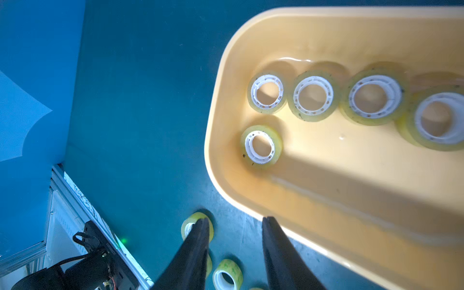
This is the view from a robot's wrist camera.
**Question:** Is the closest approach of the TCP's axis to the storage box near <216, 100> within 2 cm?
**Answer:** No.

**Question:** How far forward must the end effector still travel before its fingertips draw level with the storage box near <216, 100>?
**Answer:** Approximately 8.3 cm.

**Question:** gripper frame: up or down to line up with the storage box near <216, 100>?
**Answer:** Up.

